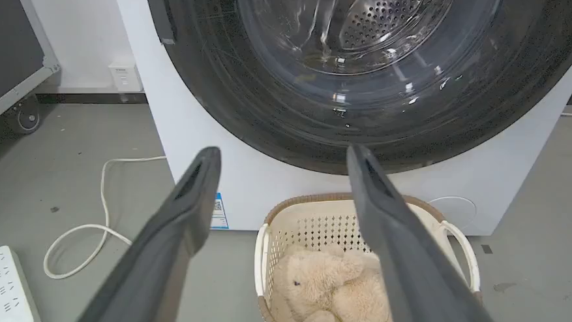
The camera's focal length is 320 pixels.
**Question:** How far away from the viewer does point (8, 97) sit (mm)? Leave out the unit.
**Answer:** 871

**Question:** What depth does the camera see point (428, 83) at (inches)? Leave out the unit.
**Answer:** 16.9

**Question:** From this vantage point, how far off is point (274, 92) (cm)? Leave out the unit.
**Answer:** 42.9

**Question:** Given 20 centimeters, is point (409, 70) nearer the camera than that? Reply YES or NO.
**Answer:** NO

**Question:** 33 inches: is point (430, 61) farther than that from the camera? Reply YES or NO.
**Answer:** NO

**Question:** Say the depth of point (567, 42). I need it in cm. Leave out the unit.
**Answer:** 32.1

